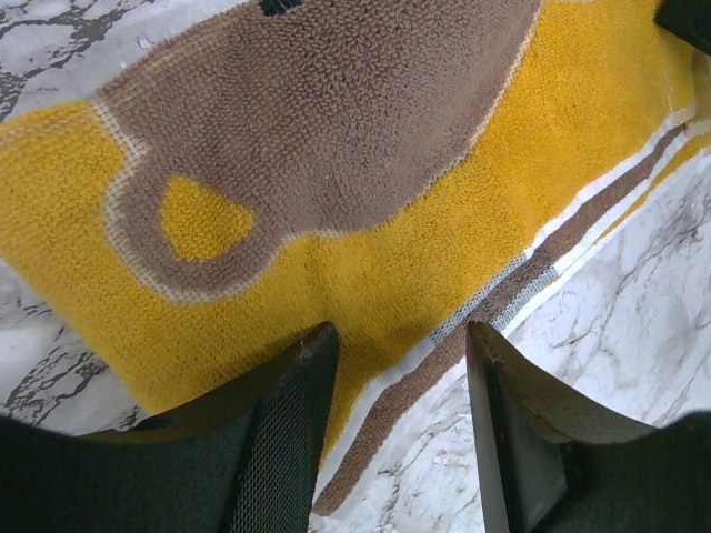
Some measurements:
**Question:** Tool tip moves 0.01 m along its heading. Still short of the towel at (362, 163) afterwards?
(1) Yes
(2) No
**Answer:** (1) Yes

